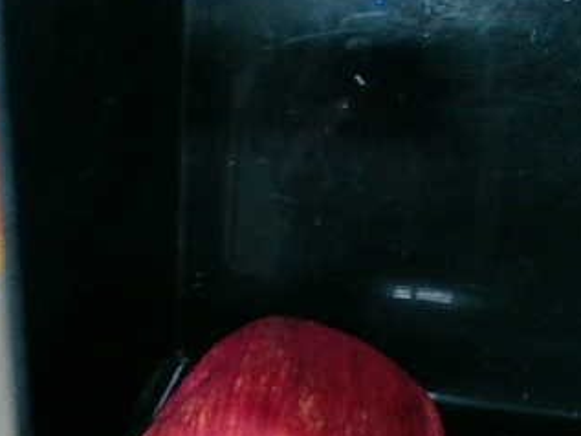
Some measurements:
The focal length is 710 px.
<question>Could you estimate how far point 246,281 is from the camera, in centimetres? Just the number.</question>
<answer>24.9</answer>
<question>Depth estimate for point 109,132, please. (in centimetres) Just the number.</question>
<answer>17.6</answer>
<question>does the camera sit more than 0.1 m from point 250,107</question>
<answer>Yes.</answer>
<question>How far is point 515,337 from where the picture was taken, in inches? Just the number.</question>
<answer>9.6</answer>
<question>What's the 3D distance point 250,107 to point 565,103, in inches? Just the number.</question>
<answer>3.8</answer>
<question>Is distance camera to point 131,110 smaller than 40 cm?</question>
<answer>Yes.</answer>
